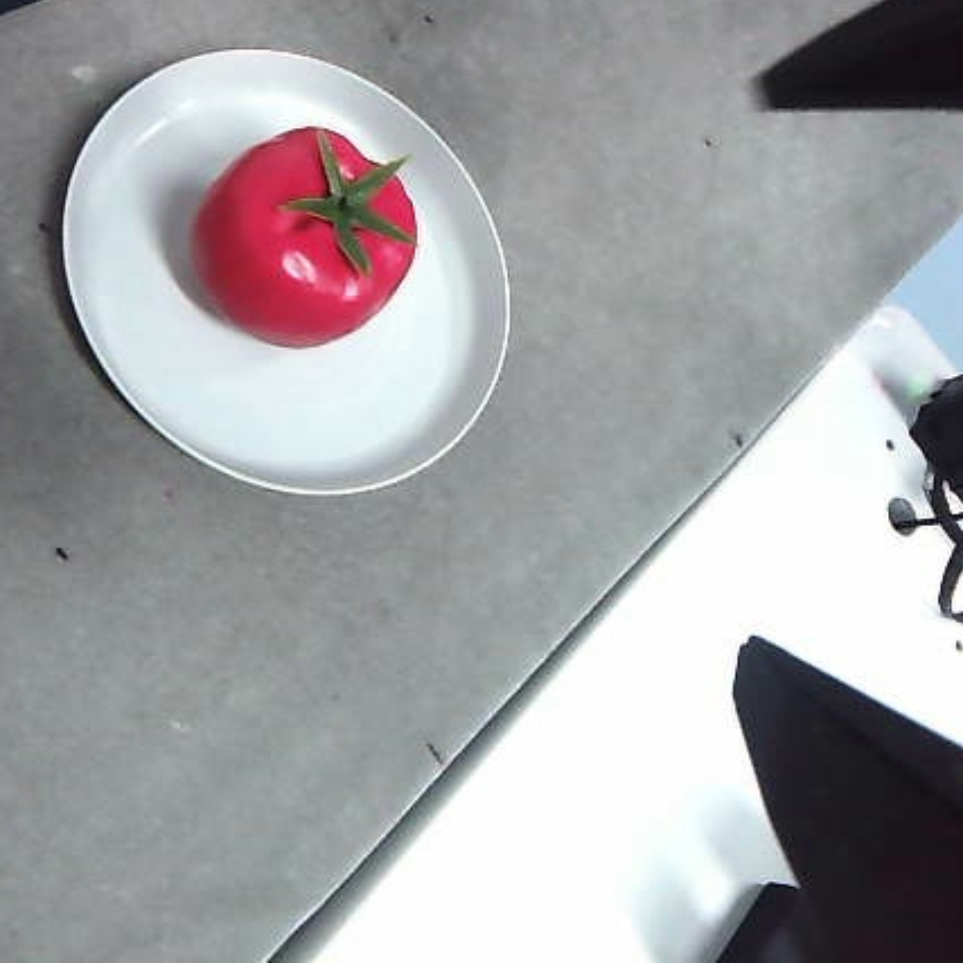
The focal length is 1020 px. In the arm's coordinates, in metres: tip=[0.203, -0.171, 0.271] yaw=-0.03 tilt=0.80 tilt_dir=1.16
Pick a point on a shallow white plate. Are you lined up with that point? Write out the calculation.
Shallow white plate: pixel (355, 411)
Where the gripper would land if lowered straight down: (98, 769)
Error right in the image ≈ 0.089 m
Error up in the image ≈ 0.138 m
Image right, in the arm's axes = (cos(yaw), sin(yaw)) = (cos(-0.03), sin(-0.03)) = (1.000, -0.030)
Image up, in the arm's axes = (-sin(yaw), cos(yaw)) = (0.030, 1.000)
Move = error right · image right + error up · image up = 0.089 · (1.000, -0.030) + 0.138 · (0.030, 1.000) = (0.093, 0.135) m
Target = tip + move = (0.203, -0.171) + (0.093, 0.135) = (0.296, -0.036) m
Distance to move = √(0.093² + 0.135²) = 0.164 m
Lined up (within 0.02 m)? 0.164 ≥ 0.02, so no
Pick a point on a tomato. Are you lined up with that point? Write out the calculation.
Tomato: pixel (305, 228)
Where the gripper would land if lowered straight down: (98, 769)
Error right in the image ≈ 0.048 m
Error up in the image ≈ 0.180 m
Image right, in the arm's axes = (cos(yaw), sin(yaw)) = (cos(-0.03), sin(-0.03)) = (1.000, -0.030)
Image up, in the arm's axes = (-sin(yaw), cos(yaw)) = (0.030, 1.000)
Move = error right · image right + error up · image up = 0.048 · (1.000, -0.030) + 0.180 · (0.030, 1.000) = (0.053, 0.179) m
Target = tip + move = (0.203, -0.171) + (0.053, 0.179) = (0.256, 0.008) m
Distance to move = √(0.053² + 0.179²) = 0.187 m
Lined up (within 0.02 m)? 0.187 ≥ 0.02, so no
